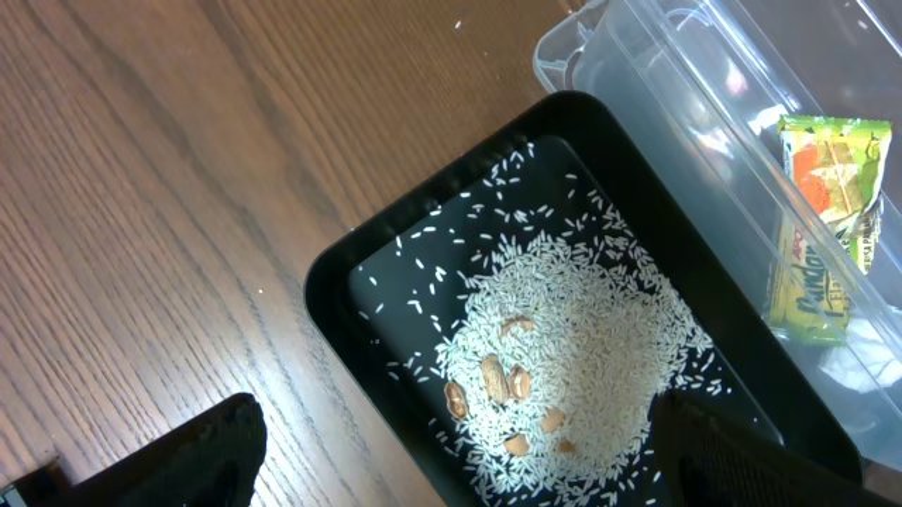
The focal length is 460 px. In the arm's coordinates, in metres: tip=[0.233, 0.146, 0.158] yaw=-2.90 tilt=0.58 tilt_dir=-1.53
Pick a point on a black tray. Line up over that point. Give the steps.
Black tray: pixel (568, 127)
Going straight down, the gripper lands at: (414, 346)
Gap right in the picture ≈ 0.087 m
Gap up in the picture ≈ 0.128 m
Picture right, in the arm's axes = (cos(yaw), sin(yaw)) = (cos(-2.90), sin(-2.90)) = (-0.971, -0.239)
Picture up, in the arm's axes = (-sin(yaw), cos(yaw)) = (0.239, -0.971)
Move = gap right × picture right + gap up × picture up = 0.087 × (-0.971, -0.239) + 0.128 × (0.239, -0.971) = (-0.054, -0.145) m
Target = tip + move = (0.233, 0.146) + (-0.054, -0.145) = (0.179, 0.001) m
Length of the move = √((-0.054)² + (-0.145)²) = 0.155 m
Lined up before moving (within 0.02 m)? 0.155 ≥ 0.02, so no
